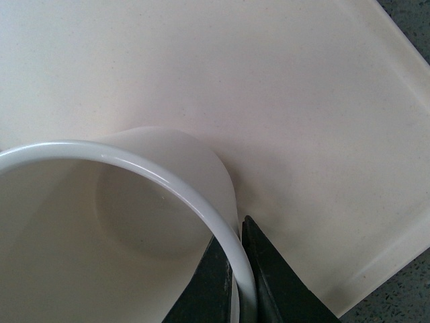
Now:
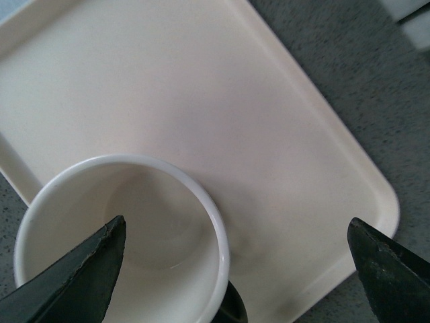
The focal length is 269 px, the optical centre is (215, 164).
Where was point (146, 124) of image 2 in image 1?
[136, 77]
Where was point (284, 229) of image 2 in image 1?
[329, 200]
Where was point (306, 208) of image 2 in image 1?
[358, 170]
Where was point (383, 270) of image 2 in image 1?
on the gripper
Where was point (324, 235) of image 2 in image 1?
[382, 203]
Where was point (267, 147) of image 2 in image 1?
[302, 92]
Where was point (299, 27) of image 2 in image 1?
out of view
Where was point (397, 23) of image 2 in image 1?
out of view
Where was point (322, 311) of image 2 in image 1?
[380, 295]
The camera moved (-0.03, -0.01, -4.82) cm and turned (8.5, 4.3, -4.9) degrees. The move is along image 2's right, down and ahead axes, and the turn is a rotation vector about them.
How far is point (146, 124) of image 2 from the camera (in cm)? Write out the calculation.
Match in image 1: (136, 77)
Lens distortion: small
With the camera's turn undone = (136, 77) rotated by (-8.5, -4.3, 4.9) degrees = (123, 111)
Parallax in x = 123 - 146 = -23 px
Pixels from centre = 123 - 215 = -92 px
Depth = (focal length * move right - pixels from centre * move ahead) / parallax = (269 * (-0.03) - (-92) * (-4.82)) / (-23) = (-8.07 - 443.44) / (-23) = -451.51 / (-23) = 19.6 cm
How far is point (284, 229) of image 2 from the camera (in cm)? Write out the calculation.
Match in image 1: (329, 200)
Lens distortion: small
With the camera's turn undone = (329, 200) rotated by (-8.5, -4.3, 4.9) degrees = (304, 249)
Parallax in x = 304 - 284 = 20 px
Pixels from centre = 304 - 215 = 89 px
Depth = (focal length * move right - pixels from centre * move ahead) / parallax = (269 * (-0.03) - 89 * (-4.82)) / 20 = (-8.07 - (-428.98)) / 20 = 420.91 / 20 = 21.0 cm
